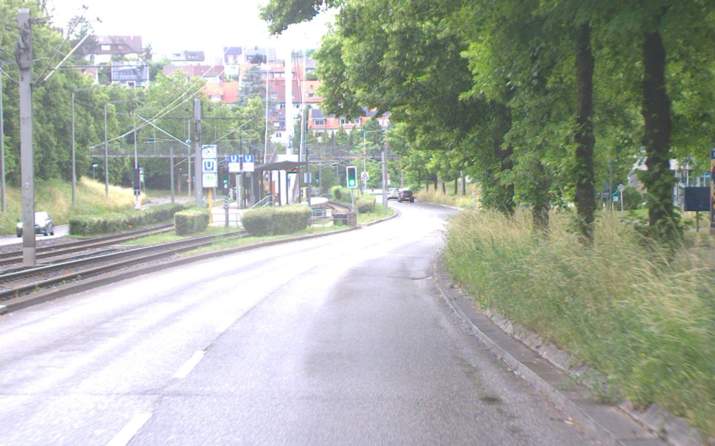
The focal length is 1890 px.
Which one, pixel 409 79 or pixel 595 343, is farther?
pixel 409 79

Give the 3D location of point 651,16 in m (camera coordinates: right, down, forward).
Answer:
(2.72, -1.90, 17.49)

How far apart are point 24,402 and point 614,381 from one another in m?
4.68

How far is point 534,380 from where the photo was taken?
1750 cm

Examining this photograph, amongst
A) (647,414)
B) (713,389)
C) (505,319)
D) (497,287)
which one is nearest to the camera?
(713,389)

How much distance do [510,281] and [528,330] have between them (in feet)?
17.5

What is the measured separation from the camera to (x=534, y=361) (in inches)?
738

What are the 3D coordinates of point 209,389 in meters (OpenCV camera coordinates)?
(-1.27, 1.42, 16.20)

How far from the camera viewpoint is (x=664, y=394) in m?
12.9

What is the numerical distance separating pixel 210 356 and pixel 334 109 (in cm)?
3471

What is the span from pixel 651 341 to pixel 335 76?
137ft

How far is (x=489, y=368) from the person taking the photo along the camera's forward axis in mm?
18888

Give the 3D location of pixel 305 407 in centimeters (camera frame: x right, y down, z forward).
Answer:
(-41, 143, 1480)

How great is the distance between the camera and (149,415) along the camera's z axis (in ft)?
46.6

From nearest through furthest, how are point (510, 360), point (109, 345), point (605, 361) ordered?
point (605, 361), point (510, 360), point (109, 345)

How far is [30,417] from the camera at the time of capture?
45.9ft

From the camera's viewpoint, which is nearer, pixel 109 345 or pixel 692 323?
pixel 692 323

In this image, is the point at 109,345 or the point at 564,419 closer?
the point at 564,419

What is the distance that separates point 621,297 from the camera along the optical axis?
16209mm

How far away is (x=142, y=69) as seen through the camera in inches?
2050

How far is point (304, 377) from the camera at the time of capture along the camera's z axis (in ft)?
57.6

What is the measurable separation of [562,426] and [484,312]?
1349cm

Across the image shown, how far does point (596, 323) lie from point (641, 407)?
3.45m
